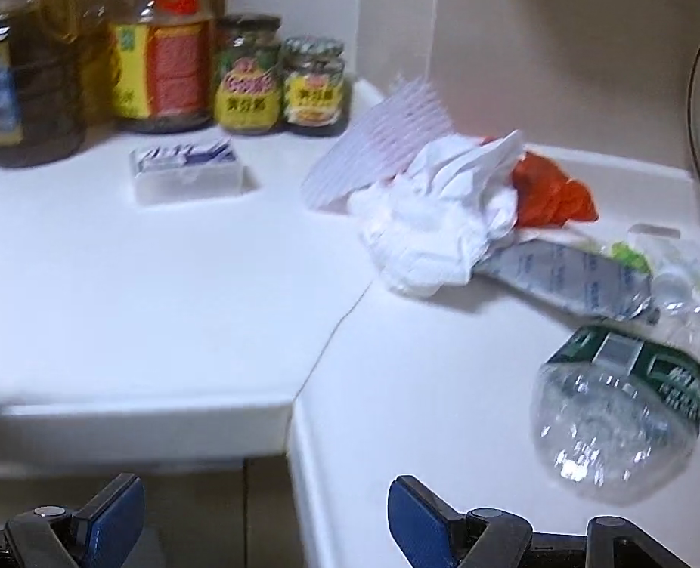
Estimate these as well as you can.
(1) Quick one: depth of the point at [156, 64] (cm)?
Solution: approximately 50.5 cm
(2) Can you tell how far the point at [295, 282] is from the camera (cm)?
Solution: approximately 34.4 cm
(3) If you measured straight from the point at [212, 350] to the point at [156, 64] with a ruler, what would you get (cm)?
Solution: approximately 35.8 cm
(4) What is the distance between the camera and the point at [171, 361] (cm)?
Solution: approximately 26.9 cm
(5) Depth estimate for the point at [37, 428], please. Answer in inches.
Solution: approximately 9.2 in
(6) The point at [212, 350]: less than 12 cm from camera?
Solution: no
